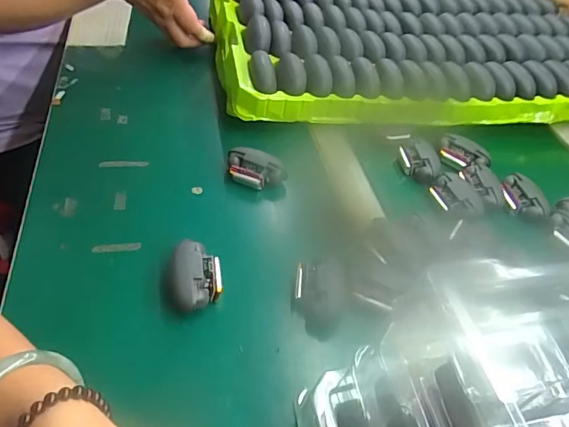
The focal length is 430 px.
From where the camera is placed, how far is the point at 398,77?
0.54m

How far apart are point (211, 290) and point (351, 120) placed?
0.914 ft

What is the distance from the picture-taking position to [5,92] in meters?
0.66

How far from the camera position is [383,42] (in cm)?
57.9

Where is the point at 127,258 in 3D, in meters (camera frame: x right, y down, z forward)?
(-0.136, 0.039, 0.376)

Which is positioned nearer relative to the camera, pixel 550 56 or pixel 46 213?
pixel 46 213

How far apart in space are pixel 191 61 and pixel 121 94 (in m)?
0.12

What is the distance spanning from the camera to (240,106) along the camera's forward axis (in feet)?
1.60

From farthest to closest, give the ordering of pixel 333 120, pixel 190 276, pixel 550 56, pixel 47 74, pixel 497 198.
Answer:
pixel 47 74 → pixel 550 56 → pixel 333 120 → pixel 497 198 → pixel 190 276

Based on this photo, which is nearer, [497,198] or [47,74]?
[497,198]

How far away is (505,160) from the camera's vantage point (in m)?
0.59

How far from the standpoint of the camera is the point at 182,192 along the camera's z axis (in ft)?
1.43

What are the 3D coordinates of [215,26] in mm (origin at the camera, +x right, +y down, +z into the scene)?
(-103, -278, 646)

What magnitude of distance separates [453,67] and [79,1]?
474mm

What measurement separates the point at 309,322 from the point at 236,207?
14.5 centimetres

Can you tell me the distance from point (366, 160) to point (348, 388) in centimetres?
30.0

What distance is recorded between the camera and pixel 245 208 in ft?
1.45

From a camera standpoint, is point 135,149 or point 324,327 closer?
point 324,327

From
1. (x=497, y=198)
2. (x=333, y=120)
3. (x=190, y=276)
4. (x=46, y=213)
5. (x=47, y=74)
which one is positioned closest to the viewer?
(x=190, y=276)

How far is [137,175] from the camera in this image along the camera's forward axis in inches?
17.57

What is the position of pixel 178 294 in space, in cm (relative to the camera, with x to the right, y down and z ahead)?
(-8.2, 6.3, 33.5)

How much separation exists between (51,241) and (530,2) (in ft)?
2.62

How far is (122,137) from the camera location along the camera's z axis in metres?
0.48
